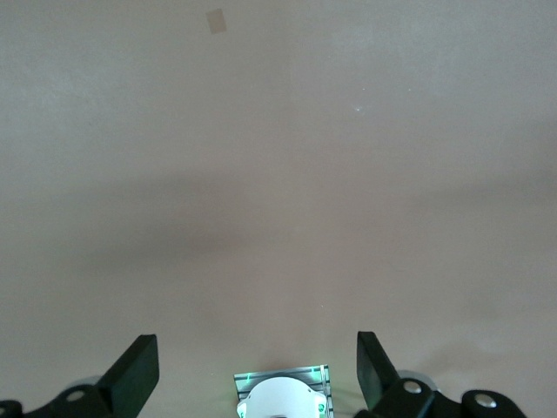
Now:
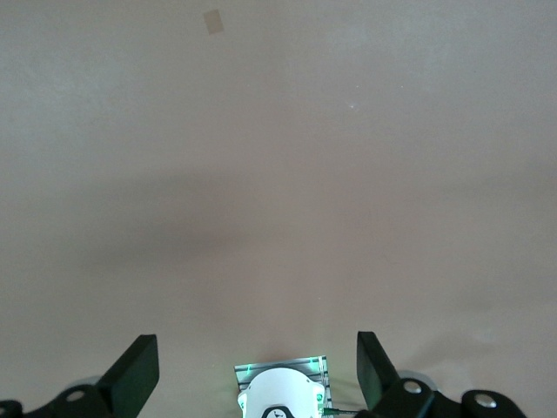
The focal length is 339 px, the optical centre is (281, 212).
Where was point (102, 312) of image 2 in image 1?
[98, 318]
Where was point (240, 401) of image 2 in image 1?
[240, 410]
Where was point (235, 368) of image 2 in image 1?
[234, 377]
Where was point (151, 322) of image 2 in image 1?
[149, 329]
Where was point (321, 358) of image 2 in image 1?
[323, 367]
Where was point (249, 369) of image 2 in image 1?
[249, 378]
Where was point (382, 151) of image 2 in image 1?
[388, 156]
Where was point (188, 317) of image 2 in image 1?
[187, 324]
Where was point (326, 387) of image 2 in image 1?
[328, 396]
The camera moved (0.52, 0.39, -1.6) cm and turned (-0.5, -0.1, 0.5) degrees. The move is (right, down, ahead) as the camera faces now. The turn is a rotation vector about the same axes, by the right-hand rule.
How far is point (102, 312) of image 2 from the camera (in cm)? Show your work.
In image 1: (98, 318)
Lens distortion: small
With the camera's turn undone = (98, 318) rotated by (0.5, 0.1, -0.5) degrees = (100, 316)
Shift in y = 316 - 312 = 4 px, too small to triangulate
Estimated depth ≈ 67.0 cm
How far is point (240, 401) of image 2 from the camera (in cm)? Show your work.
In image 1: (240, 410)
Lens distortion: small
With the camera's turn undone = (240, 410) rotated by (0.5, 0.1, -0.5) degrees = (243, 406)
Shift in y = 406 - 401 = 5 px, too small to triangulate
Estimated depth ≈ 71.2 cm
